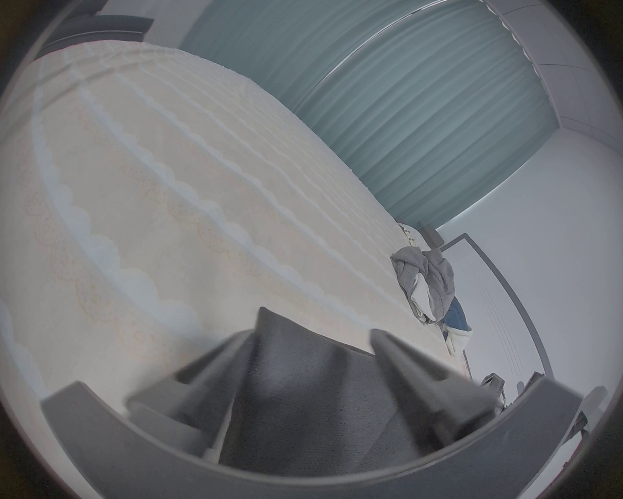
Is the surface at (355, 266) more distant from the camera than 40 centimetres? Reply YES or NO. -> NO.
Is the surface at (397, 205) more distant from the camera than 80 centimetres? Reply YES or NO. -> YES.
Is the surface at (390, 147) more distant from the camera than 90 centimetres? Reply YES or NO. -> YES.
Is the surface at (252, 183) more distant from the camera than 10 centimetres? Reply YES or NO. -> YES.
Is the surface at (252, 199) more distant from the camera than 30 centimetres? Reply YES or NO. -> NO.
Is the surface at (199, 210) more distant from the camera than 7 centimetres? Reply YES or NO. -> YES.
